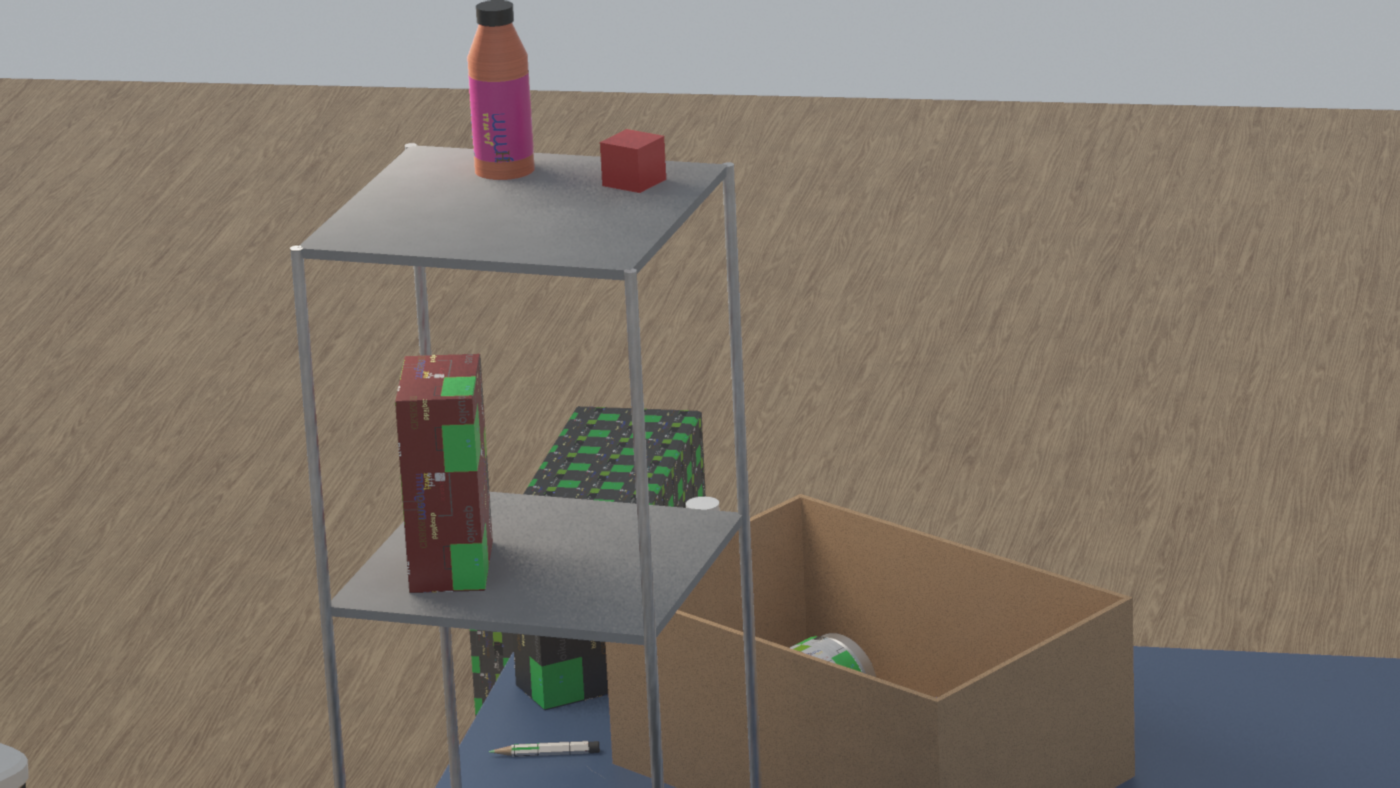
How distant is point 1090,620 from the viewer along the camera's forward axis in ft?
13.327

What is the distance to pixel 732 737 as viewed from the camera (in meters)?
4.113

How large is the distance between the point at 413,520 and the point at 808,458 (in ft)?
11.398

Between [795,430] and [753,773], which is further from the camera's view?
[795,430]

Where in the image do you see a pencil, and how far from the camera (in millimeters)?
(549, 749), 4249 millimeters

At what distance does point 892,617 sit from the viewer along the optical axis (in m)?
4.304

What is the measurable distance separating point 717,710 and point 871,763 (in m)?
0.175

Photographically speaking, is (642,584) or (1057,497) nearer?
(642,584)

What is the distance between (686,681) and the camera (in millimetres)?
4131

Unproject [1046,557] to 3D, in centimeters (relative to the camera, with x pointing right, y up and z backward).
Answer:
(49.7, -23.4, -687.2)

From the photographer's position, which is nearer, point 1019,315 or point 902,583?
point 902,583

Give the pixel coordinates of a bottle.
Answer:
(500, 95)

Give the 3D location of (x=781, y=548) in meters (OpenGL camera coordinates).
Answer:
(0.074, -0.140, -4.333)

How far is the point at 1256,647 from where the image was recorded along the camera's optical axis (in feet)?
21.513

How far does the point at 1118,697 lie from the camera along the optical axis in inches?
162.14

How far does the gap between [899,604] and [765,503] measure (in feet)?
9.222

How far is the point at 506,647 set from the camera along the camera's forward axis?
18.612 ft

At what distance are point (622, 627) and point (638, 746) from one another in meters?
0.470

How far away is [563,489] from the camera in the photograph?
590.4cm
